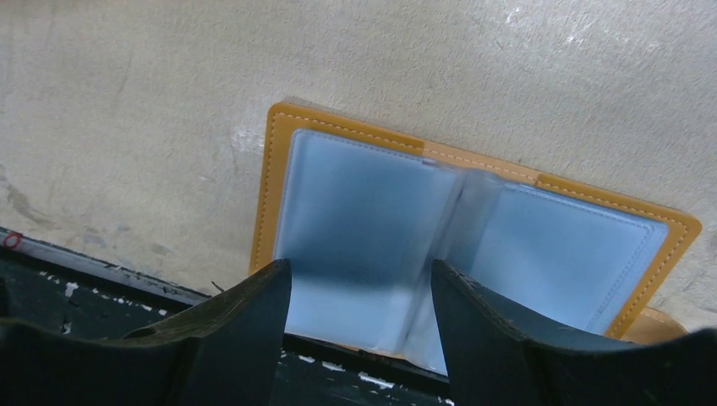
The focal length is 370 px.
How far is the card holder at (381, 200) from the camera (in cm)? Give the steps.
Physical size ≈ 16.0 cm
Edges: (258, 209), (638, 312)
Apparent size = √((638 - 258)² + (312 - 209)²) = 394 px
Distance = focal length × physical size / apparent size = 370 × 16.0 / 394 = 15.0 cm
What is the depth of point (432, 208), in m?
0.139
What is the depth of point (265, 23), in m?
0.128
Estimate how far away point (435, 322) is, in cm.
15.7
